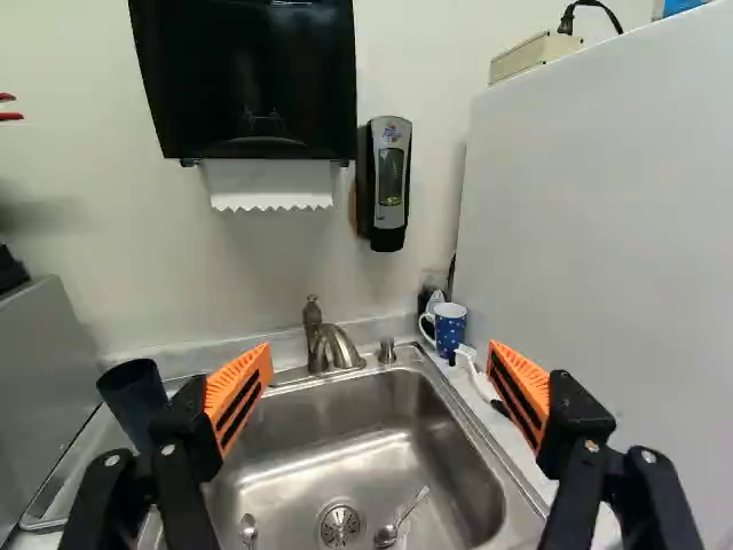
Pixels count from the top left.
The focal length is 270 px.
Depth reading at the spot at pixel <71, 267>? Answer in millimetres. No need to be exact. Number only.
579
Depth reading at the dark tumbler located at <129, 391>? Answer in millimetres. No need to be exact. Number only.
456
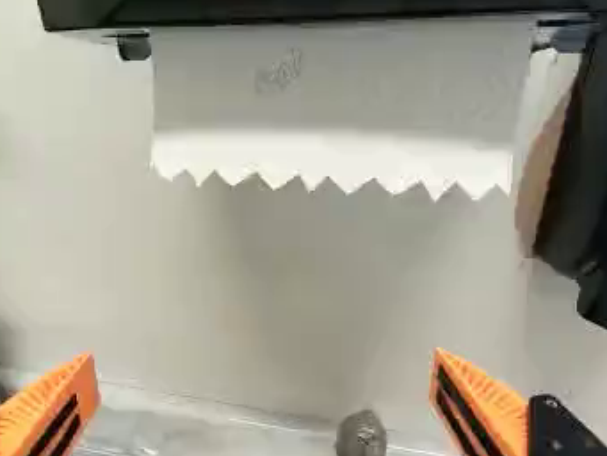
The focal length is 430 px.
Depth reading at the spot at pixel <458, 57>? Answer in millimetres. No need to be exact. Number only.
221
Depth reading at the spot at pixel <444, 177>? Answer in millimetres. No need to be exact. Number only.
232
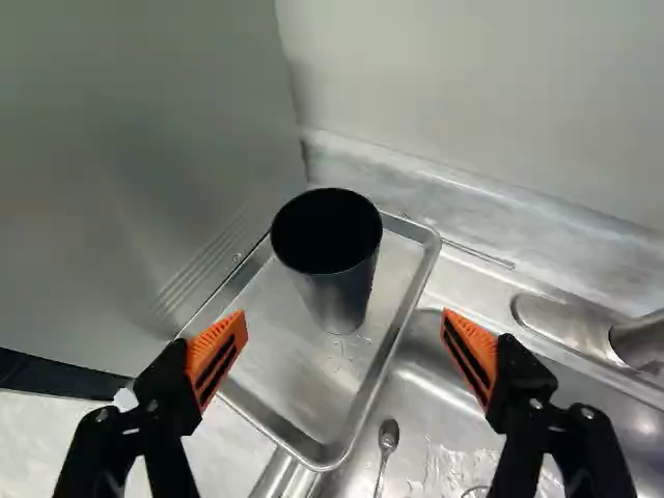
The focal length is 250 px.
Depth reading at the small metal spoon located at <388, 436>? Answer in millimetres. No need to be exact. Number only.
424
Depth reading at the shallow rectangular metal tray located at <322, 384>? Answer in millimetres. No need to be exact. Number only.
282
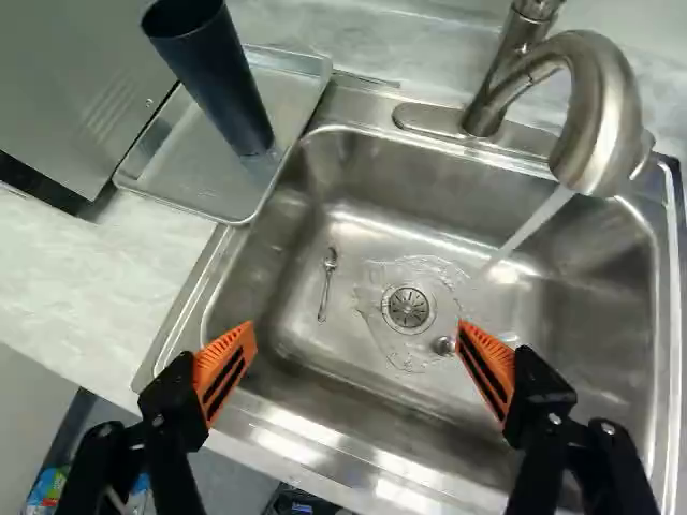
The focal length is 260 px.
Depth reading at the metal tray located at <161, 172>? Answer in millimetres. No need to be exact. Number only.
379
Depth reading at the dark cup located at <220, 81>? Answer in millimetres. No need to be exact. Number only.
283
